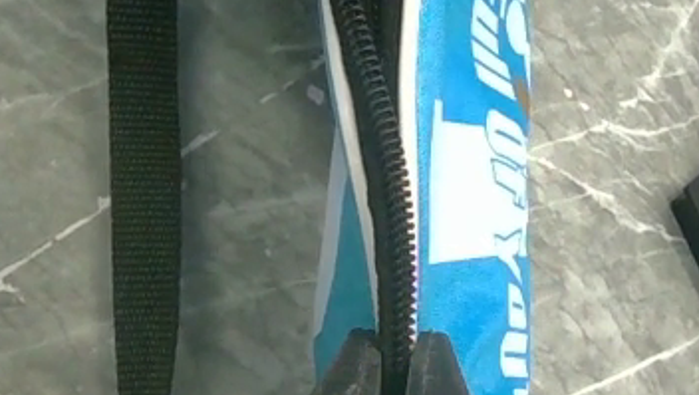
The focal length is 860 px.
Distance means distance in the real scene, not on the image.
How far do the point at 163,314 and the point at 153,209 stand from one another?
0.108 feet

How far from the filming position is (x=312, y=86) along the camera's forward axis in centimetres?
31.7

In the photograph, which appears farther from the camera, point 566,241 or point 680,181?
point 680,181

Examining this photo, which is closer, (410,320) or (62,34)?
(410,320)

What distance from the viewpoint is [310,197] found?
0.310 metres

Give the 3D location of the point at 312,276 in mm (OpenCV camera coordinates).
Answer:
(-12, 28, 304)

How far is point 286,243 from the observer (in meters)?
0.303

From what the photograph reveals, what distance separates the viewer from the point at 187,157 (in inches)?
11.49

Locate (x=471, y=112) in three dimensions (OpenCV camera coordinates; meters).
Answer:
(0.024, -0.017, 0.170)

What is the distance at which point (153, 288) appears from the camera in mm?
270

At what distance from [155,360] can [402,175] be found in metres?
0.156

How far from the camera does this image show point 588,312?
360mm

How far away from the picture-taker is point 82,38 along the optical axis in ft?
0.927

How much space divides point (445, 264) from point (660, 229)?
262mm

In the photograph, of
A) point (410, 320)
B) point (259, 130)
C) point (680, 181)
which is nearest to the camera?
point (410, 320)

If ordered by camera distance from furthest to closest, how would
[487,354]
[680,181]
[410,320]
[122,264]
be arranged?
1. [680,181]
2. [122,264]
3. [487,354]
4. [410,320]

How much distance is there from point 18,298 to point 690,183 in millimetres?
274

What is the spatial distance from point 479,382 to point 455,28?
0.227 ft

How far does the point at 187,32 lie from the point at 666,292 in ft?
0.779

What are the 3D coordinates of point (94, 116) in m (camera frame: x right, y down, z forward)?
(-0.079, -0.025, 0.280)

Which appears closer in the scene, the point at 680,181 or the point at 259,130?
the point at 259,130

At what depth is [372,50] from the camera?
138mm

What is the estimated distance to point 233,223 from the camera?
0.295 m
